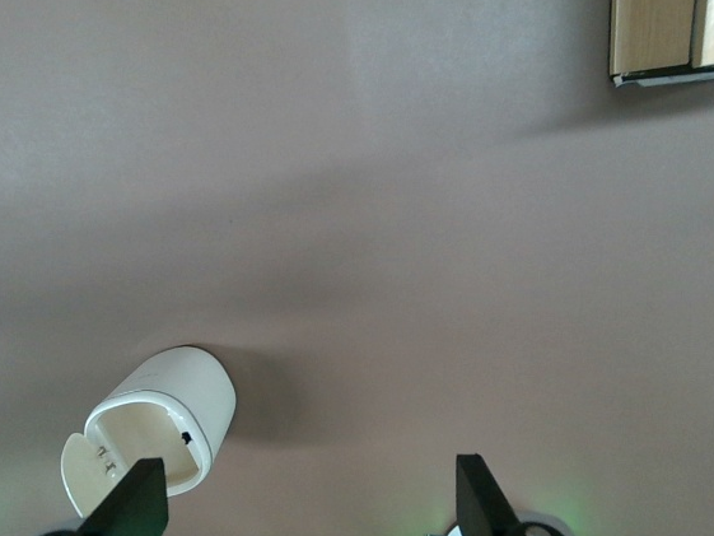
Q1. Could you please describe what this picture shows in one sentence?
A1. A white, rounded container with its lid open sits on a plain greyish-beige surface, with two dark gripper fingers at the bottom edge and part of a wood-toned object in the top right corner.

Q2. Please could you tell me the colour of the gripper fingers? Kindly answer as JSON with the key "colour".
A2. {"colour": "black"}

Q3. Could you estimate how far the spot at pixel (259,530) is from the camera? No need to be exact. Reply in plain English.
A3. The spot at pixel (259,530) sits about 717 millimetres away.

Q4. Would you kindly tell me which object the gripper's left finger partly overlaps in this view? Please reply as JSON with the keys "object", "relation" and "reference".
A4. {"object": "left gripper finger", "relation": "in front of", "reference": "open white container"}

